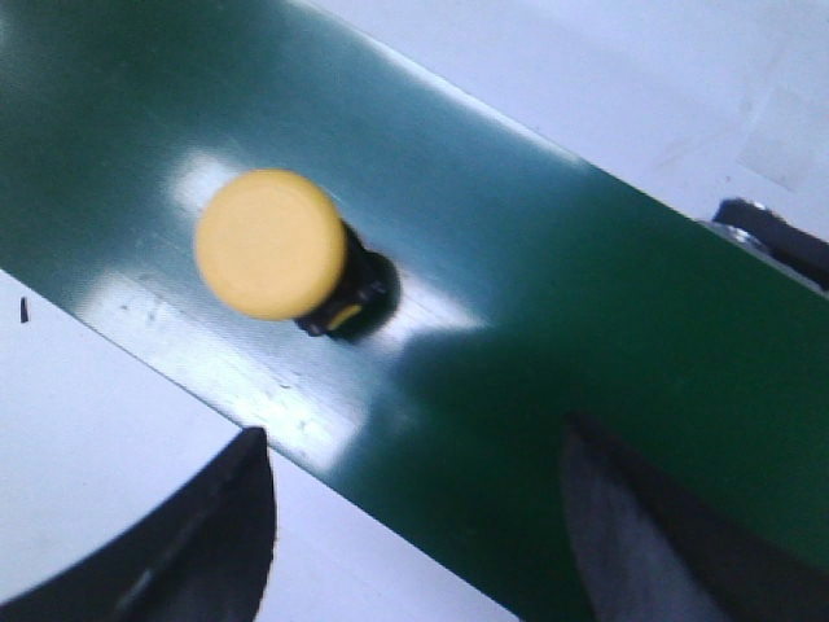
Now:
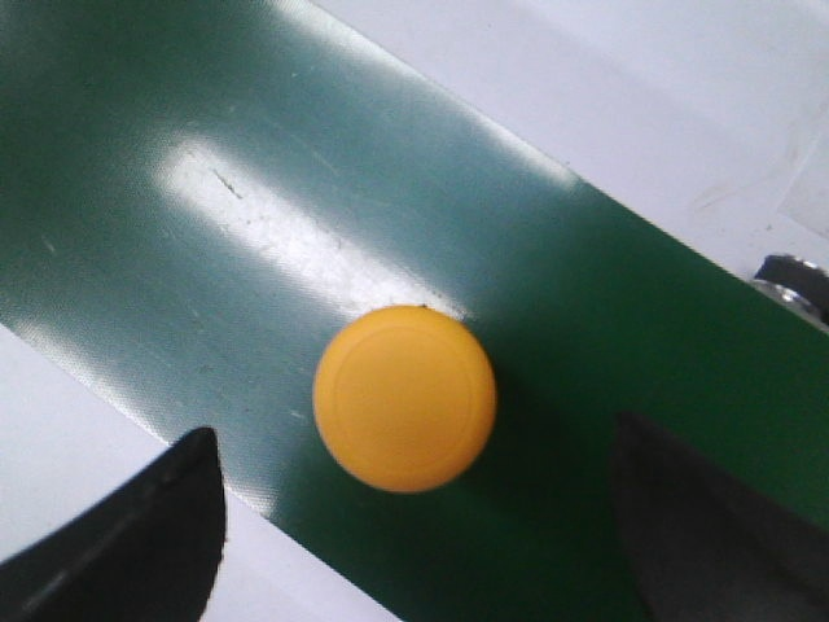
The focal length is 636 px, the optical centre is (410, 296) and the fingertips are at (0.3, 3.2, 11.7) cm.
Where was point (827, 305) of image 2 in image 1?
[775, 242]
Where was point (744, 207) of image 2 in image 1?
[704, 161]
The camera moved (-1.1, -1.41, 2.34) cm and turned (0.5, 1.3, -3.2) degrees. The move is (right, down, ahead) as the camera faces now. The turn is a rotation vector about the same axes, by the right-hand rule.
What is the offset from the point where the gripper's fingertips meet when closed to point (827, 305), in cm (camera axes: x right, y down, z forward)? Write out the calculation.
Same point in image 1: (775, 242)
Lens distortion: small
Corrected for the turn = (775, 242) rotated by (-0.5, -1.3, 3.2) degrees = (758, 268)
Shift in x = 758 - 827 = -69 px
Pixels from centre = 758 - 410 = 348 px
Depth = (focal length * move right - pixels from centre * move ahead) / shift = (636 * (-1.1) - 348 * 2.34) / (-69) = (-699.6 - 814.32) / (-69) = -1513.92 / (-69) = 21.9 cm
Right of the camera ≈ 14.2 cm
Down from the camera ≈ 0.3 cm
From the fingertips = (right, down, depth) - fingertips = (14.2, 0.3, 21.9) - (0.3, 3.2, 11.7) = (13.9, -2.9, 10.2) cm
Between the fingers? no
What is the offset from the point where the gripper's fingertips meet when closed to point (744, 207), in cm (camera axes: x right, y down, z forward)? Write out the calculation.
Same point in image 1: (704, 161)
Lens distortion: small
Corrected for the turn = (704, 161) rotated by (-0.5, -1.3, 3.2) degrees = (693, 184)
Shift in x = 693 - 744 = -51 px
Pixels from centre = 693 - 410 = 283 px
Depth = (focal length * move right - pixels from centre * move ahead) / shift = (636 * (-1.1) - 283 * 2.34) / (-51) = (-699.6 - 662.22) / (-51) = -1361.82 / (-51) = 26.7 cm
Right of the camera = (x - centre x) * depth / focal length = (744 - 410) * 26.7 / 636 = 14.0 cm
Down from the camera = (y - centre y) * depth / focal length = (207 - 296) * 26.7 / 636 = -3.7 cm
From the fingertips = (right, down, depth) - fingertips = (14.0, -3.7, 26.7) - (0.3, 3.2, 11.7) = (13.7, -6.9, 15.0) cm
Between the fingers? no
